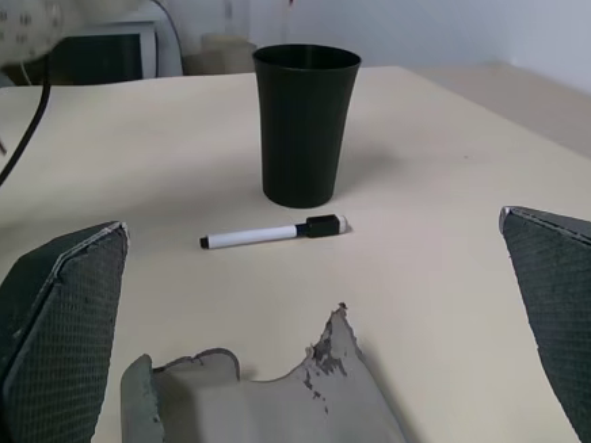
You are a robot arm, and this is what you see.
**Question:** The surface at x=545, y=319 closer than 20 centimetres to the lens?
A) Yes
B) No
**Answer:** A

**Question:** How far does the camera sit from the surface at x=361, y=344?
A) 62.4 centimetres
B) 7.2 centimetres
C) 14.7 centimetres
D) 30.3 centimetres
**Answer:** D

**Question:** which one closer to camera, the surface at x=218, y=210 or the surface at x=217, y=385?
A) the surface at x=217, y=385
B) the surface at x=218, y=210
**Answer:** A

